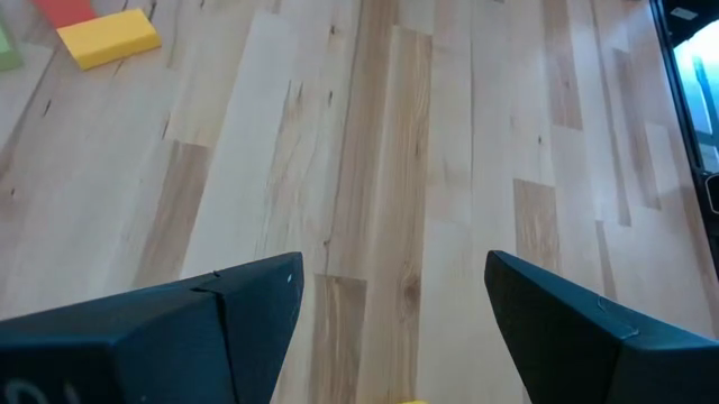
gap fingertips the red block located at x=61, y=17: 332 mm
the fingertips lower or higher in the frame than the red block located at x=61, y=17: lower
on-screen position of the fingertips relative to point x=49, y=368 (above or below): above
